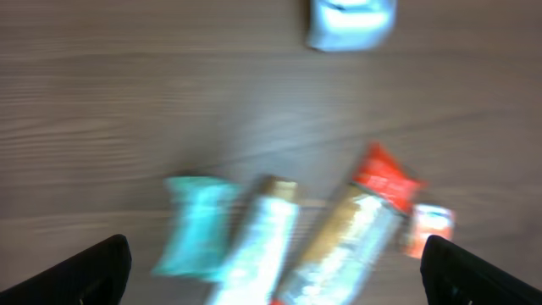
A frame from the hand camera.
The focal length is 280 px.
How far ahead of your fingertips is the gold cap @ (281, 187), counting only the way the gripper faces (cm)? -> 21.0 centimetres
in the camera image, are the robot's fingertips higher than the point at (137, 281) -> yes
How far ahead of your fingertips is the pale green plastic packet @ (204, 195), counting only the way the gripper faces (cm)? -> 21.3 centimetres
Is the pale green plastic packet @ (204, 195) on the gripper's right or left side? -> left
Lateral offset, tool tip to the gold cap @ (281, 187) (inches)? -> 0.4 inches to the right
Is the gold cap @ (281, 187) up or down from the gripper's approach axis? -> down
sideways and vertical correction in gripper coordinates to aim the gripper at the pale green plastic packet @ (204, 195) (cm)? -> 8.4 centimetres to the left, then 12.5 centimetres down
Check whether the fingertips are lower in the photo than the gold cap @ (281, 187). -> yes
